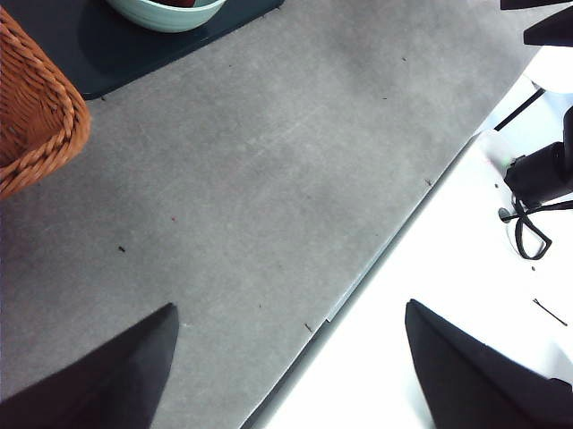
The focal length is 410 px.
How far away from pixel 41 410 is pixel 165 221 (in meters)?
0.252

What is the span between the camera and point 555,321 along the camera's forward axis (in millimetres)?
467

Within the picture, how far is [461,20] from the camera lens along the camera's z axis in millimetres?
572

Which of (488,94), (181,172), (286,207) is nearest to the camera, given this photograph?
(181,172)

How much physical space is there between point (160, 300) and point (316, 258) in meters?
0.136

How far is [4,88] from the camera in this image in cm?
26.3

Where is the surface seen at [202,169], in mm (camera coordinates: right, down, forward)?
(-76, -38, 340)

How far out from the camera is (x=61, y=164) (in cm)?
23.8

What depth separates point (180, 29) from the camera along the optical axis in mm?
341

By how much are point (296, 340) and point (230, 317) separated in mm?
58

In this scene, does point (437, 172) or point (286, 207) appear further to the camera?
point (437, 172)

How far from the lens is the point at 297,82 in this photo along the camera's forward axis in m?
0.412

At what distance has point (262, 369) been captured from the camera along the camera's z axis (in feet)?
1.025

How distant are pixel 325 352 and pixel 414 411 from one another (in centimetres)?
10.0

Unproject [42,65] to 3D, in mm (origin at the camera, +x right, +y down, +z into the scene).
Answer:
(-152, -91, 246)

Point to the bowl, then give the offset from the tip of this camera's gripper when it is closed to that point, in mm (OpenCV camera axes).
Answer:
[166, 14], offset (-98, -183, 190)

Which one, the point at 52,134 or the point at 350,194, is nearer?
the point at 52,134

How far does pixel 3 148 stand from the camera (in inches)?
10.79
